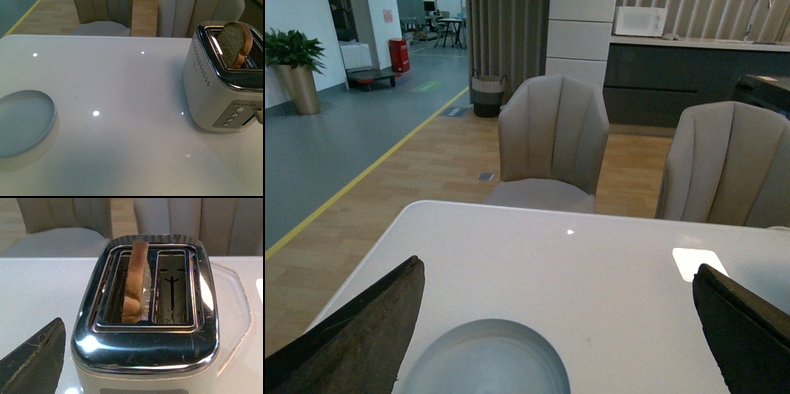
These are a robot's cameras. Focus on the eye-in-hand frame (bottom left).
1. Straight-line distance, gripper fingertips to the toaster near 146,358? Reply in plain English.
Measured from the fingertips, the toaster near 146,358 is 0.192 metres away.
